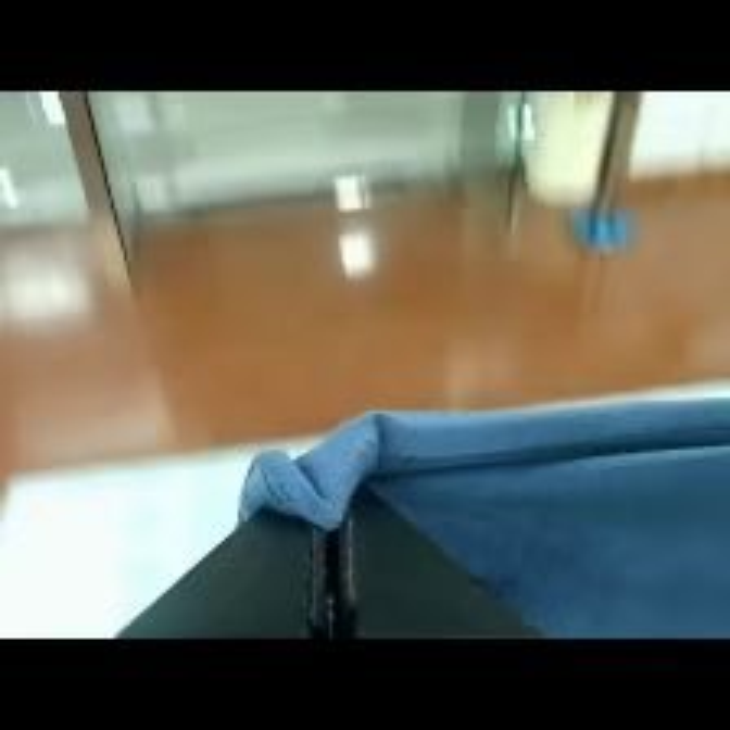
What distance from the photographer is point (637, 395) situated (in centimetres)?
95.7

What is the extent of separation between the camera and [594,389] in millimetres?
969
